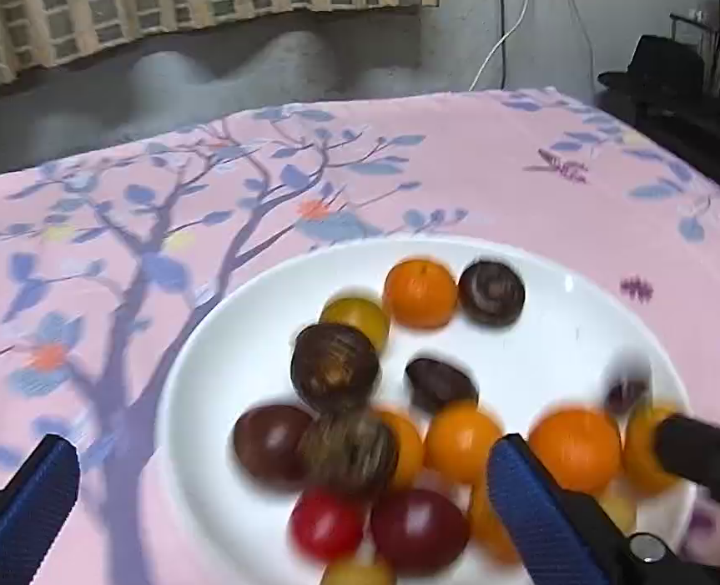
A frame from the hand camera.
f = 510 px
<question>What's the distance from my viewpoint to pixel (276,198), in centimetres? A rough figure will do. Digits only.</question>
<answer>42</answer>
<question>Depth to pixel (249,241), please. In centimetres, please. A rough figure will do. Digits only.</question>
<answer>37</answer>
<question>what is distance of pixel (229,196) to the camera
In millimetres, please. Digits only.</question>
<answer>428</answer>
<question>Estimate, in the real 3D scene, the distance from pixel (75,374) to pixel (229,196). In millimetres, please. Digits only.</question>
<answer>214</answer>
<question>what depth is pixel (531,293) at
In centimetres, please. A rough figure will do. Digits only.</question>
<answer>31</answer>
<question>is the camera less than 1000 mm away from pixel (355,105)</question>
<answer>Yes.</answer>
